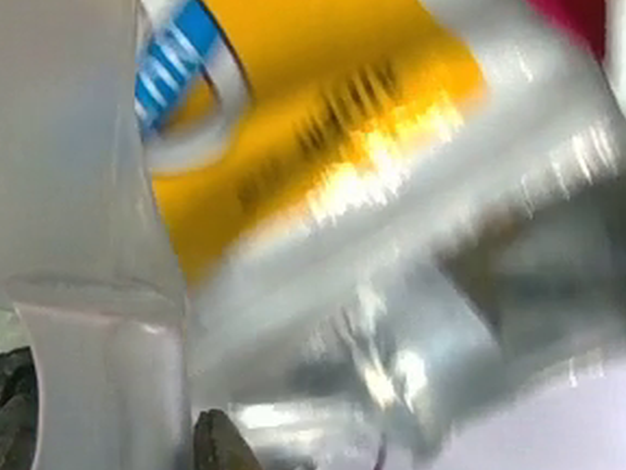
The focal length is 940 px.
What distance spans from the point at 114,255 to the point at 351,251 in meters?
0.091

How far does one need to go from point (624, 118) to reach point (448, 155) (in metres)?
0.042

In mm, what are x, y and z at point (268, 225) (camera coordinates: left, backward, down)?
(12, -238, -2)

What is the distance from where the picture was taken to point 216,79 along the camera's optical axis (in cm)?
24.9

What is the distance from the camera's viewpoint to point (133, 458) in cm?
14.0

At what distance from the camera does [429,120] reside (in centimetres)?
23.2

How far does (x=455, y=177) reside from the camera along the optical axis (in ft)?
0.764

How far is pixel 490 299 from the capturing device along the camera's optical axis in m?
0.328

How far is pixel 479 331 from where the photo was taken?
0.326 m

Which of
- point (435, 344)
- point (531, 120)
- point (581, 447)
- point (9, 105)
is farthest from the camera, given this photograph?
point (581, 447)

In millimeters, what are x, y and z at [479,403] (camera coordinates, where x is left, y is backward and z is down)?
(-55, -327, 58)

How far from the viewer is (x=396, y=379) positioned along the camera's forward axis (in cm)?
32.2

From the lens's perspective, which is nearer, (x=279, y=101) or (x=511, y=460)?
(x=279, y=101)

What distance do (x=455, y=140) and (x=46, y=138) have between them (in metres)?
0.110

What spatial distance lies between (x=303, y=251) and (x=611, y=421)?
0.599m

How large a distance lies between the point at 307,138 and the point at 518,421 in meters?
0.621

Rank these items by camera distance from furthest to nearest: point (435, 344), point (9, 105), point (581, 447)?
point (581, 447)
point (435, 344)
point (9, 105)

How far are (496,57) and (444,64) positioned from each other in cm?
1.2

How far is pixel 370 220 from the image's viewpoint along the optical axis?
23.5 cm

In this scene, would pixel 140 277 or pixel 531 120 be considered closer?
pixel 140 277

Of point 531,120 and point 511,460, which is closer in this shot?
point 531,120

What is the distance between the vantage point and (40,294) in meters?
0.148

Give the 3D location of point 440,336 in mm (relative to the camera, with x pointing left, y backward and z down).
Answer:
(-42, -324, 34)
